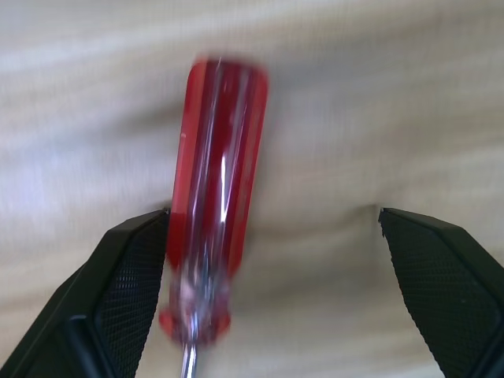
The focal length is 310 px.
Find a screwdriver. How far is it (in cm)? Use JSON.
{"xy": [226, 92], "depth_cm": 8.4}
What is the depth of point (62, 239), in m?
0.105
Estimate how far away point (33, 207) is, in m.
0.102
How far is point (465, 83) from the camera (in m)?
0.100
